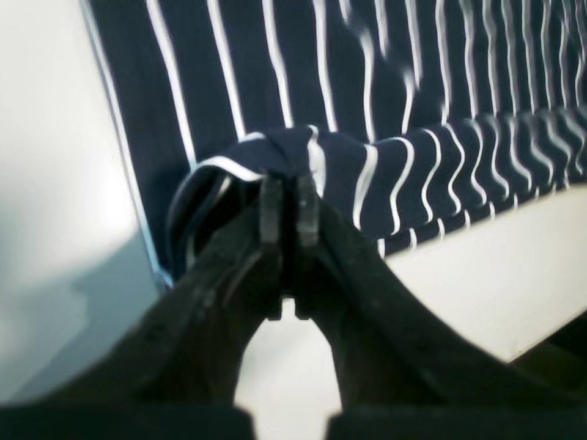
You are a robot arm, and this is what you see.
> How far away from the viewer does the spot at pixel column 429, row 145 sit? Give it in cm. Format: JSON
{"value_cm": 21.6}
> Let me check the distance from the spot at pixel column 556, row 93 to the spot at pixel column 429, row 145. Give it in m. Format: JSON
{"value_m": 0.208}
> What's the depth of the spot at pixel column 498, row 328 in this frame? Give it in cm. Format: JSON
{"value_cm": 27.5}
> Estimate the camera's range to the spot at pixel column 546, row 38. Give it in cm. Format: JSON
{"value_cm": 30.6}
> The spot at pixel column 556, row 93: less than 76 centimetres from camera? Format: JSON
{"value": true}
